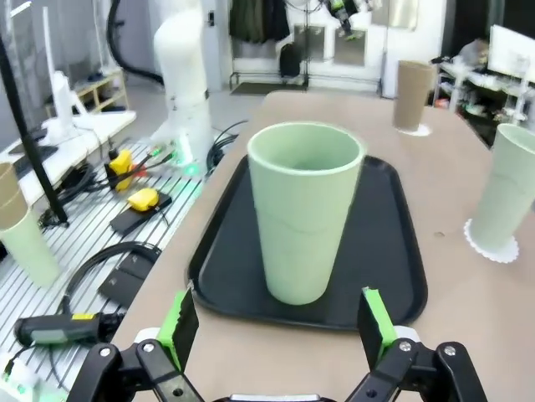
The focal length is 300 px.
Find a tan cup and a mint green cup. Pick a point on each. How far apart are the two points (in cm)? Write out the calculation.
Tan cup: at (415, 75), depth ≈ 55.0 cm
Mint green cup: at (311, 188), depth ≈ 19.8 cm
Gap in the image plane ≈ 38.9 cm
Depth gap = 55.0 − 19.8 = 35.2 cm
Distance = √(gap in the image plane² + depth gap²) = √(38.9² + 35.2²) = 52.5 cm
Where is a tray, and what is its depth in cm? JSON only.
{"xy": [378, 255], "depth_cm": 34.5}
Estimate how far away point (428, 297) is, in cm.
29.3
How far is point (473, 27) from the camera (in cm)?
301.6
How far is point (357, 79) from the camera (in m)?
3.76
